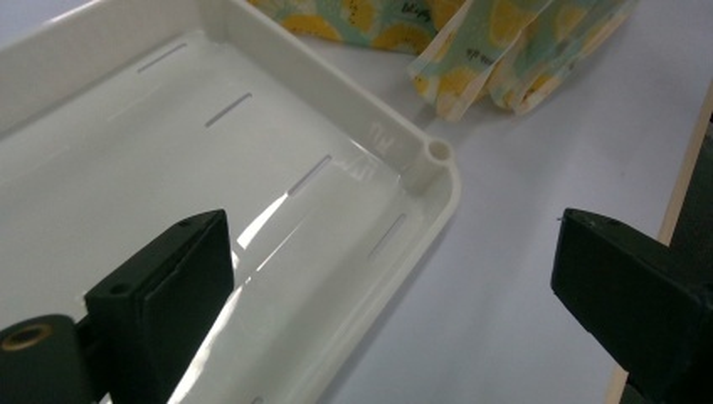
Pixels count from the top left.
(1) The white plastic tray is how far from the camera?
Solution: 7.9 in
